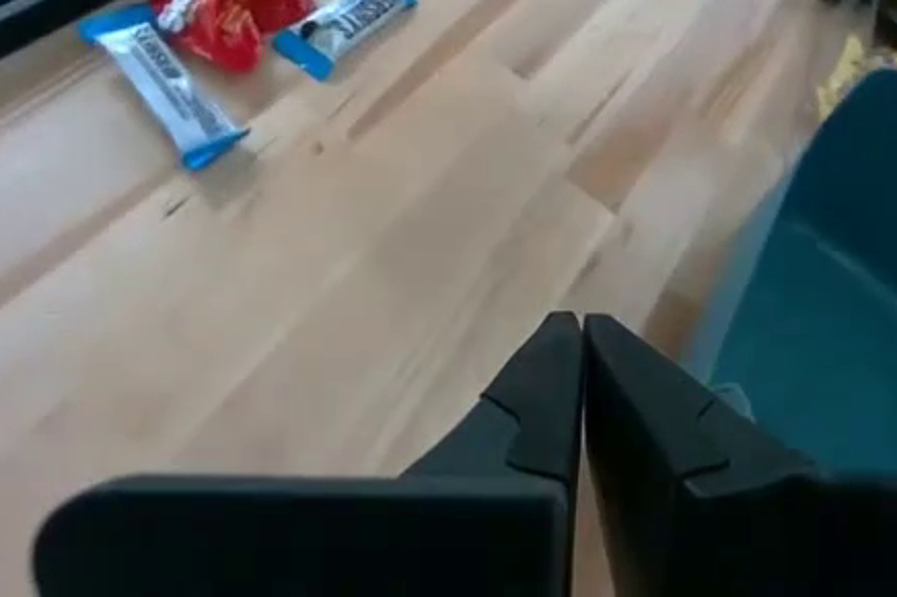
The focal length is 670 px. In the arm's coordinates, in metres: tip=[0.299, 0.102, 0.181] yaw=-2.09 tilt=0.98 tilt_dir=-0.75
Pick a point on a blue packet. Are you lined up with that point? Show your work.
Blue packet: pixel (202, 132)
Where the gripper would land if lowered vertically: (390, 541)
Error right in the picture ≈ -0.109 m
Error up in the picture ≈ 0.162 m
Picture right, in the arm's axes = (cos(yaw), sin(yaw)) = (cos(-2.09), sin(-2.09)) = (-0.496, -0.868)
Picture up, in the arm's axes = (-sin(yaw), cos(yaw)) = (0.868, -0.496)
Move = error right × picture right + error up × picture up = -0.109 × (-0.496, -0.868) + 0.162 × (0.868, -0.496) = (0.195, 0.014) m
New position = tip + move = (0.299, 0.102) + (0.195, 0.014) = (0.494, 0.116) m
Distance to move = √(0.195² + 0.014²) = 0.196 m
Lined up (within 0.02 m)? 0.196 ≥ 0.02, so no
